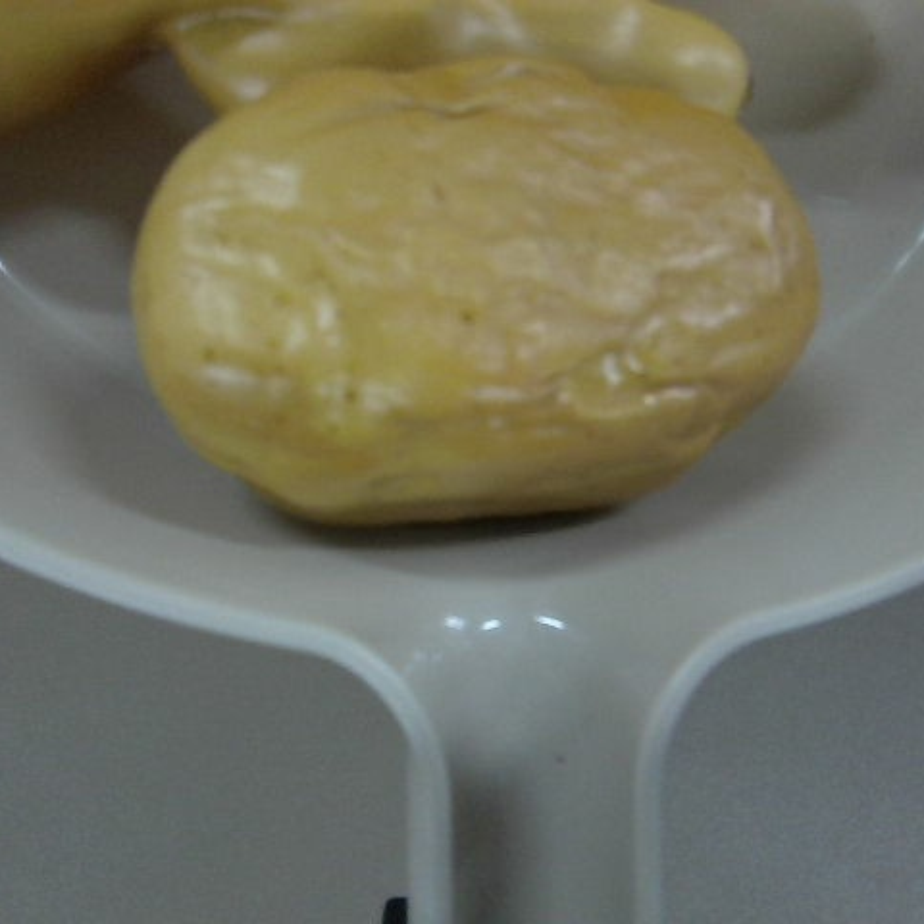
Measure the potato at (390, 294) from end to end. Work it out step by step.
Actual span: about 9.6 cm
Endpoints: (136, 314), (815, 262)
Span in pixels = sqrt((815 - 136)^2 + (314 - 262)^2) = 681 px
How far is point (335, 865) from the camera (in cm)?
34.6
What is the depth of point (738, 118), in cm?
16.4
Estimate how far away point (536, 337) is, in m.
0.11
